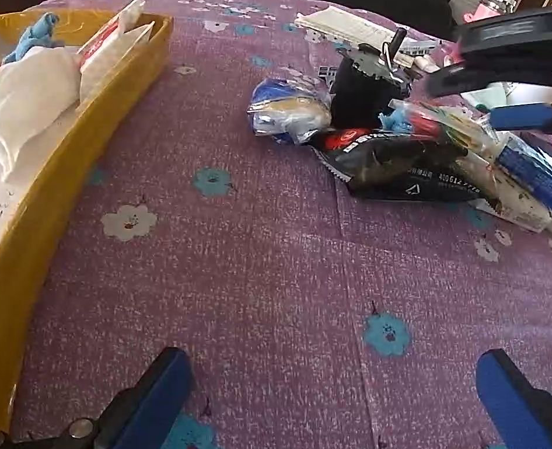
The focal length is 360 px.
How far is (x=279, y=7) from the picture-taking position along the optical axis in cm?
54.0

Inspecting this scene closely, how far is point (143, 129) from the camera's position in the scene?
211 mm

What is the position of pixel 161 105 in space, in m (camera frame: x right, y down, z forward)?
(-0.082, -0.083, 0.234)

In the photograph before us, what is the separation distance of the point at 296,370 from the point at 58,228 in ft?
0.38

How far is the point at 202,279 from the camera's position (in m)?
0.15

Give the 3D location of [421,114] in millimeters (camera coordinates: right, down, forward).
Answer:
(88, -70, 202)

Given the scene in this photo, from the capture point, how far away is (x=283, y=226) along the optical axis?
0.577 feet

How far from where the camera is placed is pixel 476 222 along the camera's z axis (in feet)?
0.73

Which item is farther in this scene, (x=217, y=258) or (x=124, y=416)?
(x=217, y=258)

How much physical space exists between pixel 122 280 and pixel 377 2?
5.350 feet

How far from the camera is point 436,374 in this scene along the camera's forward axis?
13.4 centimetres

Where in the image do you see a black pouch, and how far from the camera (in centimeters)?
(395, 166), 18.0 centimeters

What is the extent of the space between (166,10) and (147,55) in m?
0.28

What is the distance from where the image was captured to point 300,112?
0.20m

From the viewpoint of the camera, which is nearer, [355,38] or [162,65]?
[162,65]

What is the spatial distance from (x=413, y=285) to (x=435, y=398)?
61mm

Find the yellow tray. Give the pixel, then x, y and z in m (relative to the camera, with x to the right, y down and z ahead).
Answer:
[45,190], at (-0.086, -0.014, 0.113)

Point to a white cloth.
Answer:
(16, 102)

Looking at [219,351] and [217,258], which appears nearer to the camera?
[219,351]

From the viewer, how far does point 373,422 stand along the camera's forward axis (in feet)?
0.38
